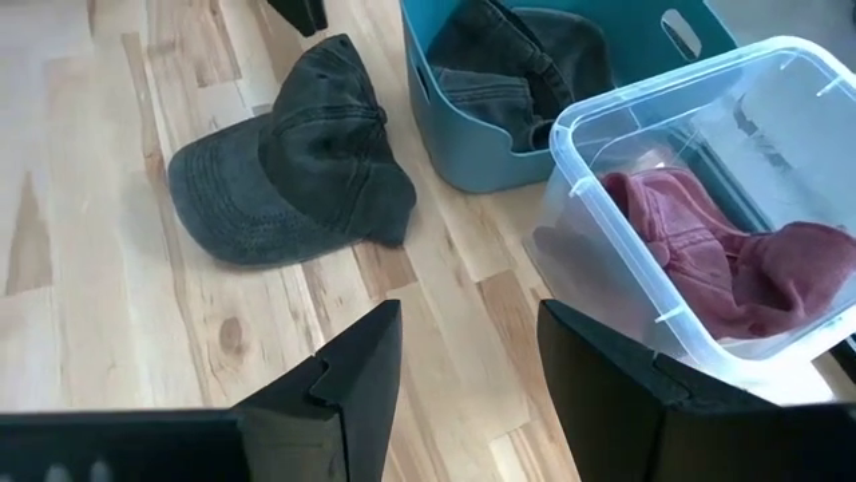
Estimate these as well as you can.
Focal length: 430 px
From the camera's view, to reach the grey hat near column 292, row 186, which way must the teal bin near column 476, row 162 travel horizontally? left
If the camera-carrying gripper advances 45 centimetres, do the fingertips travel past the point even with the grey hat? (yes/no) yes
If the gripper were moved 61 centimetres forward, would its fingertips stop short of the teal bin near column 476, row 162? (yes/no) no
